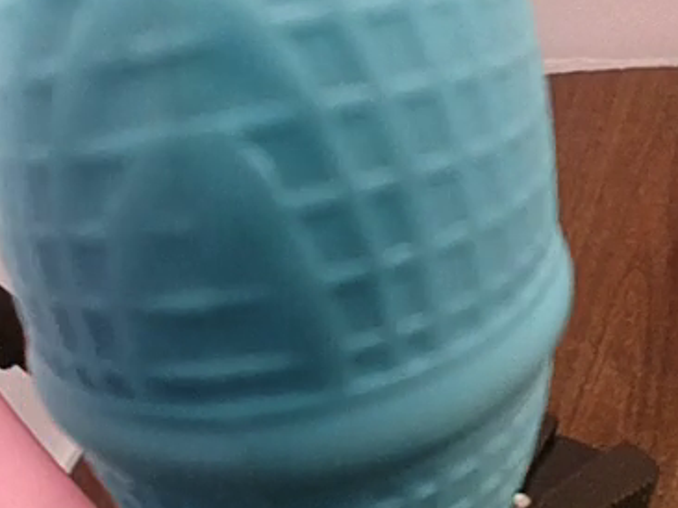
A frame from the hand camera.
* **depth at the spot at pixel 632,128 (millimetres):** 486
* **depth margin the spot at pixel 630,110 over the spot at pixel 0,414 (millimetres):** 357
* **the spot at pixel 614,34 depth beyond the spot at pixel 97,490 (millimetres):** 113
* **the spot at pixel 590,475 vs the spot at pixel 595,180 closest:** spot at pixel 590,475
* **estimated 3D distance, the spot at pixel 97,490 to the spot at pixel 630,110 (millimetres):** 574
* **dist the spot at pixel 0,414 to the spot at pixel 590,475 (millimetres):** 145
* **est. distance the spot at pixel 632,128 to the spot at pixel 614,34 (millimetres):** 176
